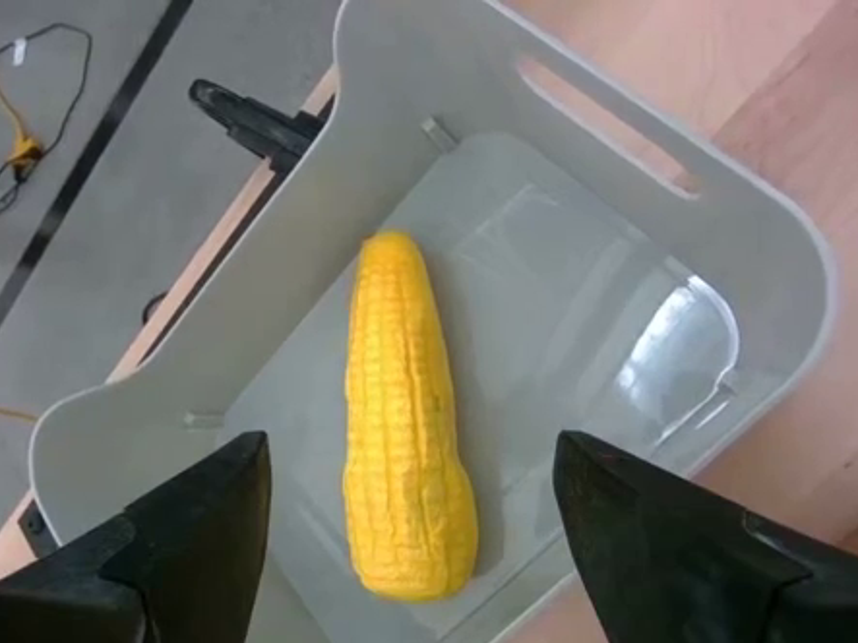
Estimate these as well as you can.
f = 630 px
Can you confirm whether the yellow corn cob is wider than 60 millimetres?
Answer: no
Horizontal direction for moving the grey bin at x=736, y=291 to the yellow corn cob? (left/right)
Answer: left
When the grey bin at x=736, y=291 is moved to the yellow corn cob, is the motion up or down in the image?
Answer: down
